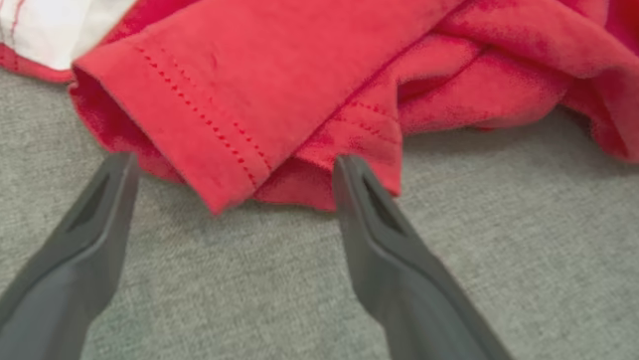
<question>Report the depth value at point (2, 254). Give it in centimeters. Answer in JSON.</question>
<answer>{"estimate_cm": 10.4}</answer>
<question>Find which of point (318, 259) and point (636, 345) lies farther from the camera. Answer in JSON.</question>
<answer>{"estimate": "point (636, 345)"}</answer>
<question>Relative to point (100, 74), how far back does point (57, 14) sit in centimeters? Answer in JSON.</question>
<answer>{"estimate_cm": 3.2}</answer>
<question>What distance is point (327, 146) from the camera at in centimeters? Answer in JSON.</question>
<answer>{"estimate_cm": 12.2}</answer>
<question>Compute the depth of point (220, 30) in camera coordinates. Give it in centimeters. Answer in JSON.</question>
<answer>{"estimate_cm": 11.1}</answer>
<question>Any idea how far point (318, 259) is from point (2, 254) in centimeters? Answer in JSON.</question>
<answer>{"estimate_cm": 7.9}</answer>
